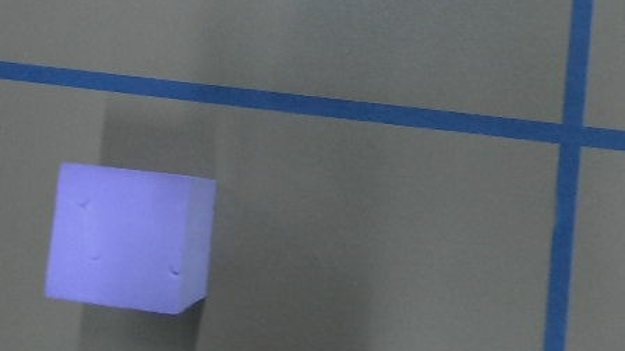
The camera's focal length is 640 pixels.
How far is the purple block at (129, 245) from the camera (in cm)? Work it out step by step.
Physical size ≈ 6.0 cm
Edges: (123, 308), (138, 171)
Apparent size = √((138 − 123)² + (308 − 171)²) = 138 px
Depth = focal length × physical size / apparent size = 640 × 6.0 / 138 = 27.8 cm
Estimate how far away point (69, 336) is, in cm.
34.5
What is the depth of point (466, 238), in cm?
32.4
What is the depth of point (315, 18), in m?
0.345
